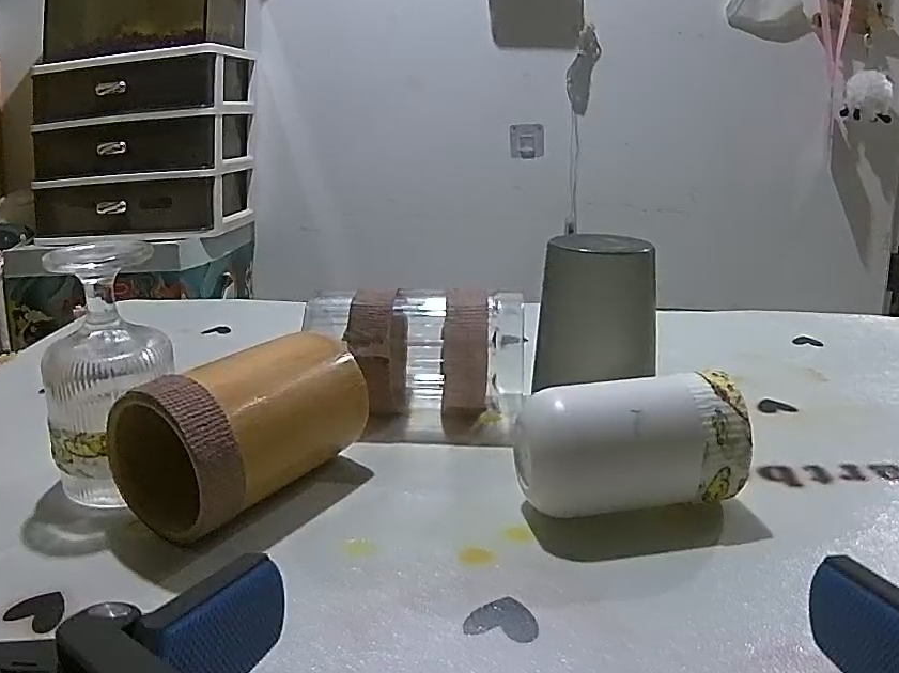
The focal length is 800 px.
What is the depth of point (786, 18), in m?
1.18
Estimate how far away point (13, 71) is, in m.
1.18
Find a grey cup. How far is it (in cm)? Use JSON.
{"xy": [599, 278], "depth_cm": 41.3}
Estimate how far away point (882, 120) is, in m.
1.21
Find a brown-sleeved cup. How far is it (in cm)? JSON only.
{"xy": [201, 442], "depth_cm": 30.3}
